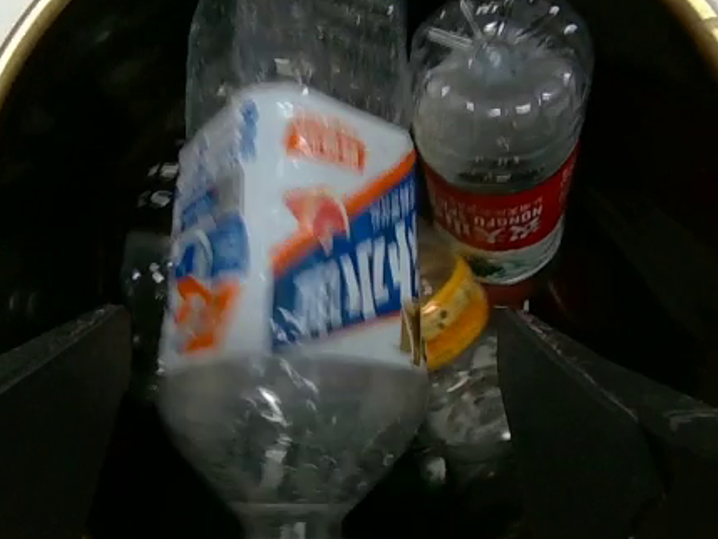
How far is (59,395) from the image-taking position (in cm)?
11.2

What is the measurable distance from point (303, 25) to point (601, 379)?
0.408 ft

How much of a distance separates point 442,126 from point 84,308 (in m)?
0.14

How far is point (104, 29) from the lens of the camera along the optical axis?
0.644 ft

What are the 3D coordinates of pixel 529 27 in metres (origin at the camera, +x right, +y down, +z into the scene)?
(0.054, -0.076, 0.206)

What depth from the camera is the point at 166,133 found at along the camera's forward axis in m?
0.24

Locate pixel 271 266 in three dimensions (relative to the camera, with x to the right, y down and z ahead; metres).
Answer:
(-0.020, -0.001, 0.147)

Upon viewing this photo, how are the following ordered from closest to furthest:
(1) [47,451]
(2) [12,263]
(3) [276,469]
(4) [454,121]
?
1. (1) [47,451]
2. (3) [276,469]
3. (2) [12,263]
4. (4) [454,121]

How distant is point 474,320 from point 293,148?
0.14 metres

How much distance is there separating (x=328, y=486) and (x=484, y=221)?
0.13m

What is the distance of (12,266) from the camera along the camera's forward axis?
0.19 metres

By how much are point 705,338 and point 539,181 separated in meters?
0.07

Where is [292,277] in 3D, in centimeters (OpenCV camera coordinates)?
(-1.5, 0.2, 14.7)

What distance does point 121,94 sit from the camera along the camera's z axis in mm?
218

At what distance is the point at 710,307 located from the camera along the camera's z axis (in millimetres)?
188

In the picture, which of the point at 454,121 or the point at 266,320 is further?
the point at 454,121

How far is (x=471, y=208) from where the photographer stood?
0.789 feet

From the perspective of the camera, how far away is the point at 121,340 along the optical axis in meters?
0.14

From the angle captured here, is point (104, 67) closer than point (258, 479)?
No

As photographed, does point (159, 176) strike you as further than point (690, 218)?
Yes

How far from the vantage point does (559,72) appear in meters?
0.20

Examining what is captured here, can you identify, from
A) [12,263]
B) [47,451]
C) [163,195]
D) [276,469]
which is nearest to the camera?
[47,451]

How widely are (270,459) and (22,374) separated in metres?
0.06
